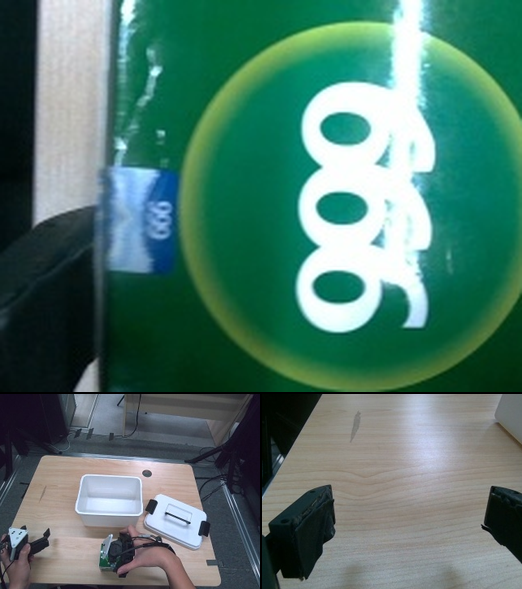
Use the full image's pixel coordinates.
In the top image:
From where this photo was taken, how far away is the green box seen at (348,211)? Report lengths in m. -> Roughly 0.075m
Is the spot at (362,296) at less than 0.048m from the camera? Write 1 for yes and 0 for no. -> 0
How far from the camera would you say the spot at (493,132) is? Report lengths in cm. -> Roughly 7.5cm
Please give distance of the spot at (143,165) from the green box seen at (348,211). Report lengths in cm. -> Roughly 3.1cm
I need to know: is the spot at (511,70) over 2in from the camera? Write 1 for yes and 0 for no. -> 1
